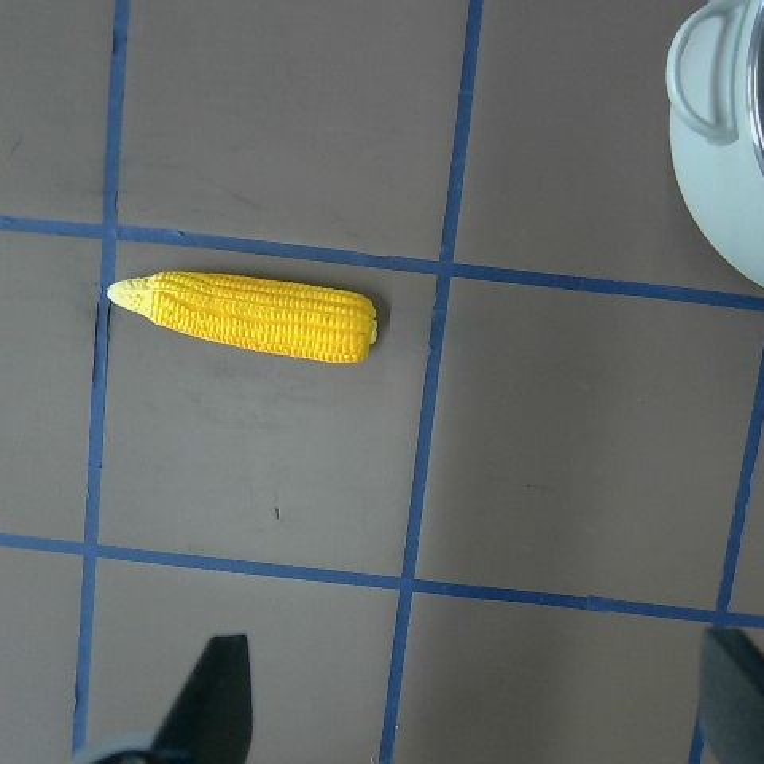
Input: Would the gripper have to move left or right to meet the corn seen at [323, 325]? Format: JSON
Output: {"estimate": "left"}
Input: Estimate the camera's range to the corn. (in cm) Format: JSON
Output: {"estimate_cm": 48.4}
